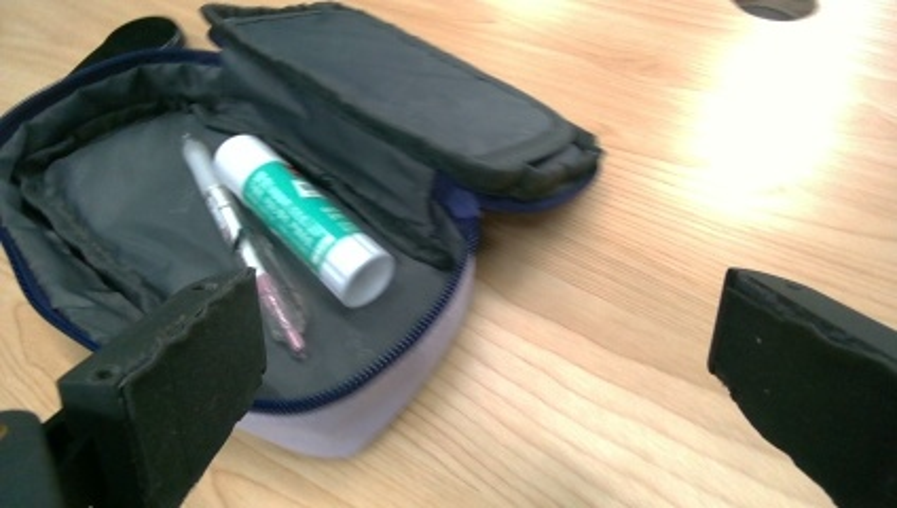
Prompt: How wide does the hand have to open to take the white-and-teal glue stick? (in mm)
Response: 22 mm

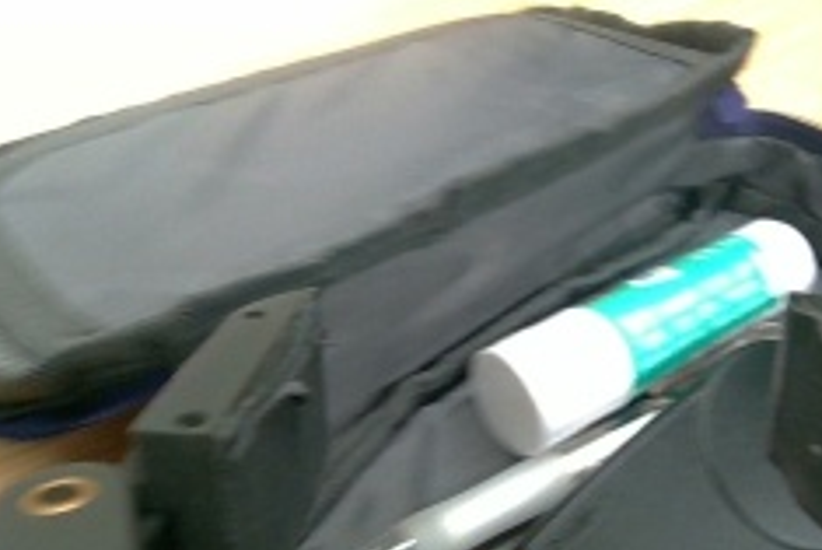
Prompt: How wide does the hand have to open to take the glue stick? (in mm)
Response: 22 mm

